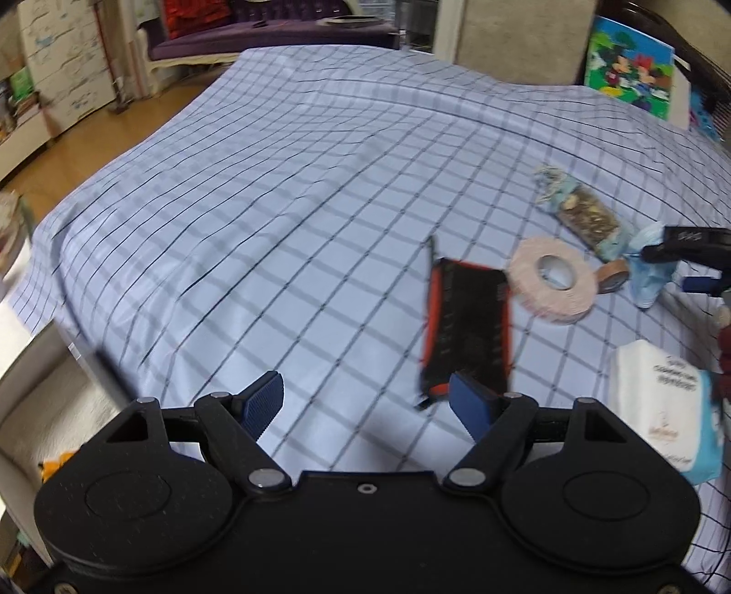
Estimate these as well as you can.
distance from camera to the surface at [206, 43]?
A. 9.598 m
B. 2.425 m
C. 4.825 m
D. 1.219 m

D

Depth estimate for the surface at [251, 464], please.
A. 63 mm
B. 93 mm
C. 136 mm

A

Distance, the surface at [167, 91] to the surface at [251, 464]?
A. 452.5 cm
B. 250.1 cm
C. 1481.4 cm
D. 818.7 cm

B

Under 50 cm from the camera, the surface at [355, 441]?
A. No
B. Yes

B

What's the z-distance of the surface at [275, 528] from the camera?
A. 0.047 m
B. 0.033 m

A

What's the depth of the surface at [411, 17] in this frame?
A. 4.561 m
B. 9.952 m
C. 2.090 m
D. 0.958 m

D

